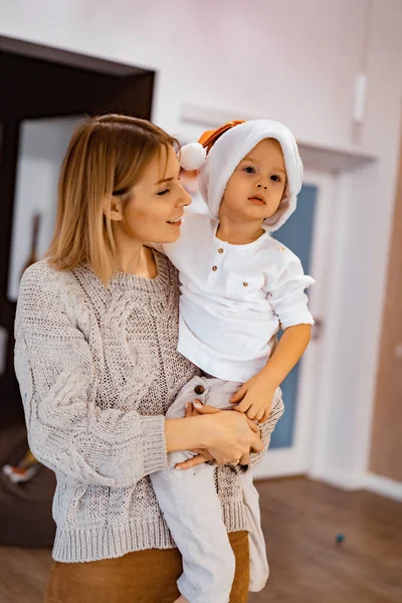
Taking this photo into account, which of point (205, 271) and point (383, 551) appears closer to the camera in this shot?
point (205, 271)

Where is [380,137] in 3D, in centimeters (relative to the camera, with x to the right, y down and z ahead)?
(115, -106, 536)

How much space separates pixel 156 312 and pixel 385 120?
413 centimetres

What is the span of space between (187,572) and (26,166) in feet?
14.3

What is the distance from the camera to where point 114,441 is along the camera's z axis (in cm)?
142

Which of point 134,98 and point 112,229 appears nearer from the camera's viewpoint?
point 112,229

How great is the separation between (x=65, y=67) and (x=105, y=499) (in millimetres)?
3666

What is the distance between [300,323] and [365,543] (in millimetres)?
3077

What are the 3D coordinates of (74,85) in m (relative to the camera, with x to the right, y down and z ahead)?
(-0.72, -1.23, 4.76)

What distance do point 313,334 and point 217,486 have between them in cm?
416

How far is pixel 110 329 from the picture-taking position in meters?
1.53

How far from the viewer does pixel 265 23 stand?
181 inches

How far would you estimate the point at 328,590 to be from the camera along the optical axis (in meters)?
3.72

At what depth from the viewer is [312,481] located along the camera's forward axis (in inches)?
220

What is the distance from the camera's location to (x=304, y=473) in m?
5.70

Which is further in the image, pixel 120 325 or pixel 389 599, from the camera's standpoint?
pixel 389 599

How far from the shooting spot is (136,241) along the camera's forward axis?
159 centimetres

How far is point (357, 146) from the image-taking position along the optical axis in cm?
523

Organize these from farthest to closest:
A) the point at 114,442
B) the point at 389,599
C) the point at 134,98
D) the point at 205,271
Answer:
the point at 134,98
the point at 389,599
the point at 205,271
the point at 114,442

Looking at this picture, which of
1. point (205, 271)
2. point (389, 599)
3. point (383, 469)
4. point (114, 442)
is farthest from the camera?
point (383, 469)

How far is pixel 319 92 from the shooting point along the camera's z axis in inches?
194

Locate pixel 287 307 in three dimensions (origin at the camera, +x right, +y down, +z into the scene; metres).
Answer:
(0.18, 0.01, 1.69)

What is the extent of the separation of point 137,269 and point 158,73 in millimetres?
2771
